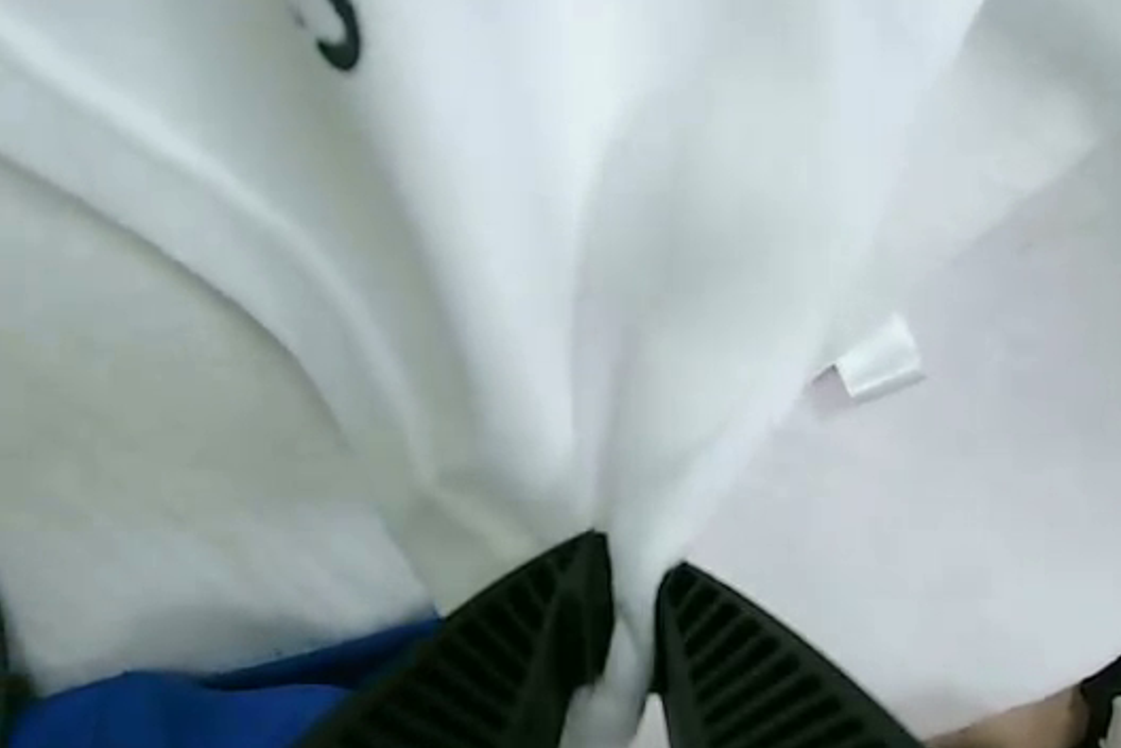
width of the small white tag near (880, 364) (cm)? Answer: 1.4 cm
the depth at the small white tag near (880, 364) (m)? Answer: 0.166 m
